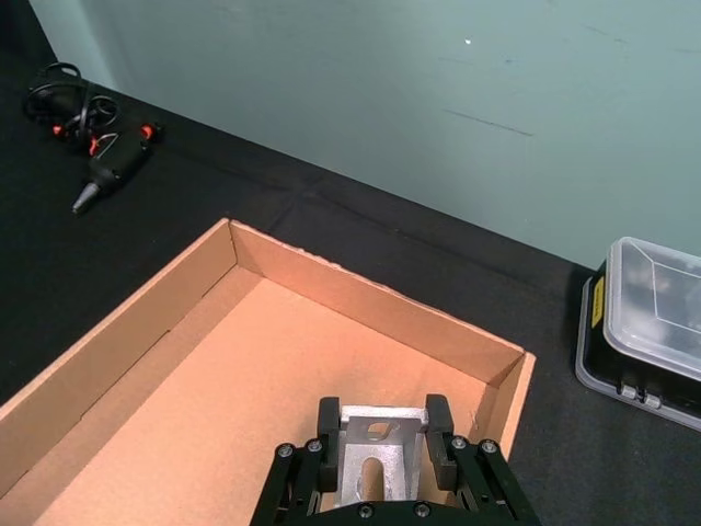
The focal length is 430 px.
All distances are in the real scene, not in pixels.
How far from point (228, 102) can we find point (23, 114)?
0.406 m

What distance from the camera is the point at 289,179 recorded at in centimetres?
37.4

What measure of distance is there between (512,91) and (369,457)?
1.642 feet

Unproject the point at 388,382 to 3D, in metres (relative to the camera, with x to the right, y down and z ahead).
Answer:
(0.022, 0.069, 0.249)

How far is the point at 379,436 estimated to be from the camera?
16.4 cm

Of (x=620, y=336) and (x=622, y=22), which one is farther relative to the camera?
(x=622, y=22)

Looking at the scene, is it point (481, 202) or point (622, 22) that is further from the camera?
point (481, 202)

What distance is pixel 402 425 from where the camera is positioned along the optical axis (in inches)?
6.19

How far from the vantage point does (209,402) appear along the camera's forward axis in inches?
9.15

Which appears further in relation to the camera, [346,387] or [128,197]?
[128,197]

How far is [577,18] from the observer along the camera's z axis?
0.449m

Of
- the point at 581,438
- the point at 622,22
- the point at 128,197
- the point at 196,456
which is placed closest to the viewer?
the point at 196,456

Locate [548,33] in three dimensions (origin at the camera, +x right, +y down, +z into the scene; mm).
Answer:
(219, -254, 471)

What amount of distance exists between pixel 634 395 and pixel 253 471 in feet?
0.684

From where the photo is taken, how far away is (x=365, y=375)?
251 mm

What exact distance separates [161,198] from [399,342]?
223 millimetres

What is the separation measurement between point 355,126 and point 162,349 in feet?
1.687

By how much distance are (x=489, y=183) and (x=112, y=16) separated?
0.745m

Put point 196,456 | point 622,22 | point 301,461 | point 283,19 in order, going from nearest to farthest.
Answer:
point 301,461 < point 196,456 < point 622,22 < point 283,19

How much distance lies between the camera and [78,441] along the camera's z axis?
21.4cm

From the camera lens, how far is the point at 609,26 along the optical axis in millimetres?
441

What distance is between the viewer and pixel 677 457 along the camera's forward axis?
9.09 inches

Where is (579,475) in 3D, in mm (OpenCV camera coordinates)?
(120, 110, 222)
